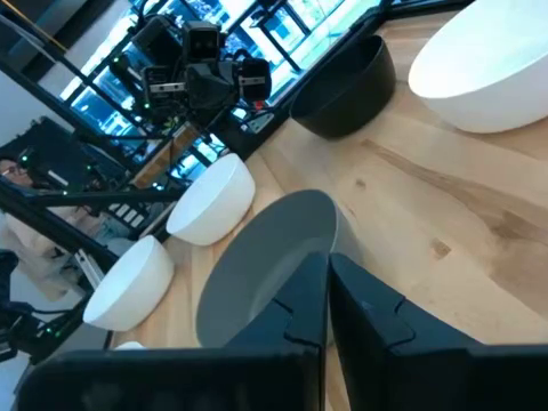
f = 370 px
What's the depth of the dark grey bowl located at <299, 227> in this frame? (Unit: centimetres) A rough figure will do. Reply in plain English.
From the viewpoint of this photo, the dark grey bowl located at <299, 227> is 36 centimetres away.
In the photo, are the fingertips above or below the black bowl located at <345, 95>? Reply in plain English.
In the photo, the fingertips are below the black bowl located at <345, 95>.
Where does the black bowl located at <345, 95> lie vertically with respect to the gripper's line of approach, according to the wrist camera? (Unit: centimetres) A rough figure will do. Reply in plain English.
To bring the jaws onto the black bowl located at <345, 95> vertically in the wrist view, the gripper should travel 2 centimetres up.
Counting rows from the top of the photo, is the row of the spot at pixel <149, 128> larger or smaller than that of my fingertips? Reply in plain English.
The row number is smaller for the spot at pixel <149, 128>.
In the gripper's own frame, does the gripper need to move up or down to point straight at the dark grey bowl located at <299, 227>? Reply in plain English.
In the gripper frame, pointing straight at the dark grey bowl located at <299, 227> requires the gripper to move down.
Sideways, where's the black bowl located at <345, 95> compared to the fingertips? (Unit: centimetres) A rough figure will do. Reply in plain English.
The horizontal offset in the image from the tool tip to the black bowl located at <345, 95> is 4 centimetres right.
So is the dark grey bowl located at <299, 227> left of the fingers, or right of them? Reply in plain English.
To grasp the dark grey bowl located at <299, 227>, the jaws have to slide left.
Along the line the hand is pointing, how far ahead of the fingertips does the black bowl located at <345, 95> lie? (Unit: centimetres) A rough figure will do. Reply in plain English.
In the gripper's forward direction, the gap from the tips to the black bowl located at <345, 95> measures 36 centimetres.
